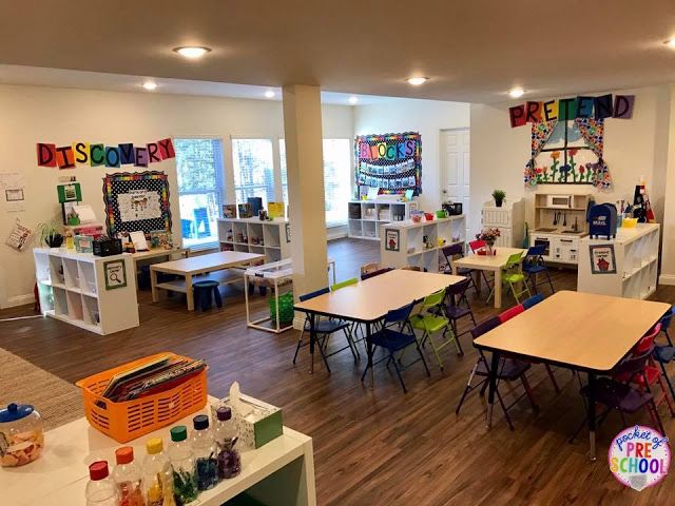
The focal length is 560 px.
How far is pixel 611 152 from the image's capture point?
8539 millimetres

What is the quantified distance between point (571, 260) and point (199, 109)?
696cm

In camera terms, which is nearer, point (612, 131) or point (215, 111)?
point (612, 131)

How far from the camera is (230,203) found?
11148mm

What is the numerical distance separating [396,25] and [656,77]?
488 cm

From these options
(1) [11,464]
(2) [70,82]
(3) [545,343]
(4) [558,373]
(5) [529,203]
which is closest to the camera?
(1) [11,464]

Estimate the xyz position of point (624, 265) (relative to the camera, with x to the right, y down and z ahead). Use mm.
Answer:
(3285, 139, 6383)

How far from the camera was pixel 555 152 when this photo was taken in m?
9.11

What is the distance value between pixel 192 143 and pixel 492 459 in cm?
848

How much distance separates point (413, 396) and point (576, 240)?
503cm

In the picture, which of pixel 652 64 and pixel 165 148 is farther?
pixel 165 148

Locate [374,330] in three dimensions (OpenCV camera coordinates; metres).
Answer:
(0.42, 0.86, 6.23)

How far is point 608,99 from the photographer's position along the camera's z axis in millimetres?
8367

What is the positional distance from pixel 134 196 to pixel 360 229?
5.65 metres

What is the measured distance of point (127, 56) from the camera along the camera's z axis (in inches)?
167

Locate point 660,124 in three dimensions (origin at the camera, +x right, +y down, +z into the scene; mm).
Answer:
(4672, -1852, 8070)

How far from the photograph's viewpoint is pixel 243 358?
5672 millimetres

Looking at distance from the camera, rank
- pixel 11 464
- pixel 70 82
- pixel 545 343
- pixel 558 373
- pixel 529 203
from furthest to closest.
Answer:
1. pixel 529 203
2. pixel 70 82
3. pixel 558 373
4. pixel 545 343
5. pixel 11 464

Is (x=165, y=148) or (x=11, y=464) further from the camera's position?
(x=165, y=148)

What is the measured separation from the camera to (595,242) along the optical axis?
6.30 meters

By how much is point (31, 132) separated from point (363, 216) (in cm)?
723

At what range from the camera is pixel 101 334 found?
22.0 feet

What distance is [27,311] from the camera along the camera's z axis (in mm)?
7945
